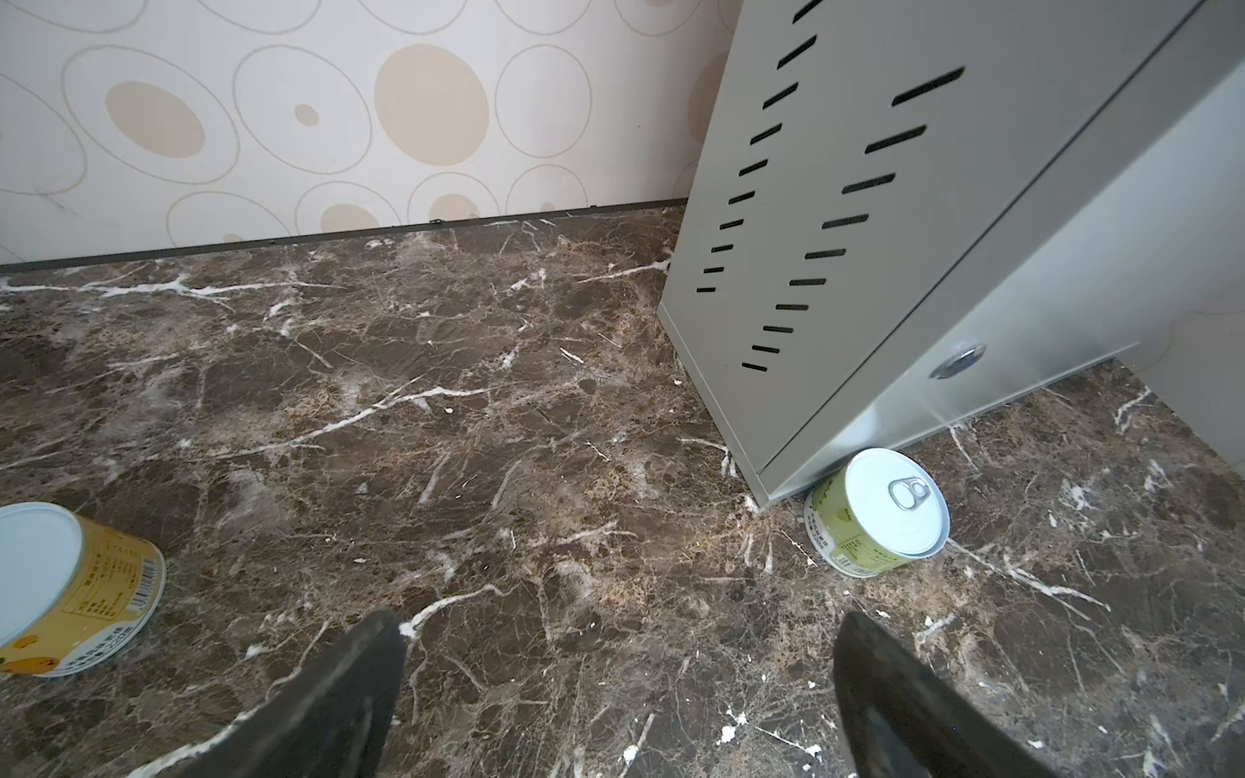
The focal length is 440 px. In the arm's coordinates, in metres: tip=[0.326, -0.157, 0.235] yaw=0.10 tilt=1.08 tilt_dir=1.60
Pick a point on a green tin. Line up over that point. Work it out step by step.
Green tin: at (876, 513)
Spot straight below the gripper: (570, 691)
Gap right in the image ≈ 0.206 m
Gap up in the image ≈ 0.093 m
Image right, in the arm's axes = (cos(yaw), sin(yaw)) = (cos(0.10), sin(0.10)) = (0.995, 0.100)
Image up, in the arm's axes = (-sin(yaw), cos(yaw)) = (-0.100, 0.995)
Move = gap right * image right + gap up * image up = 0.206 * (0.995, 0.100) + 0.093 * (-0.100, 0.995) = (0.196, 0.113) m
New position = tip + move = (0.326, -0.157) + (0.196, 0.113) = (0.522, -0.044) m
Distance to move = sqrt(0.196^2 + 0.113^2) = 0.226 m
Lined up before moving (within 0.02 m)? 0.226 >= 0.02, so no
